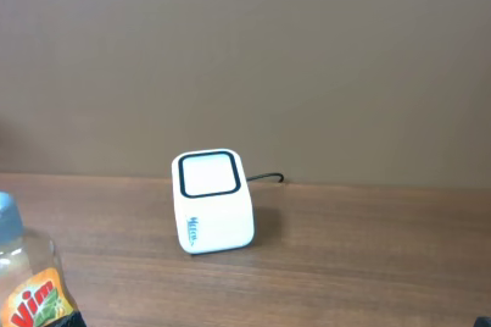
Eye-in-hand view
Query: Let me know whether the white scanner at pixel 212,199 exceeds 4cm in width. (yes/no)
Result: Yes.
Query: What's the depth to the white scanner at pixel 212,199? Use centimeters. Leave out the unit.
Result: 46.8
